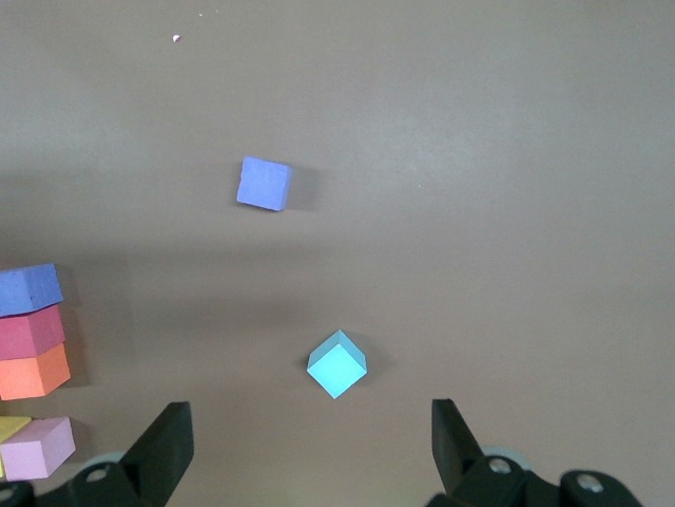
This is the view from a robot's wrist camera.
* **the spot at <532, 69> depth from viewpoint:** 55.6 cm
* **the spot at <285, 185> camera range:** 53.4 cm
* **the spot at <132, 123> z-depth:** 57.5 cm
* **3D distance between the spot at <285, 185> and the spot at <363, 458>:** 44.9 cm
* **lens-to-spot at <624, 352> distance:** 61.9 cm
* **distance between the spot at <132, 123> and the spot at <532, 69>:** 56.3 cm
* **true distance the spot at <502, 301> to the spot at <624, 352>:** 20.9 cm
* **the spot at <284, 26> depth estimate:** 55.2 cm
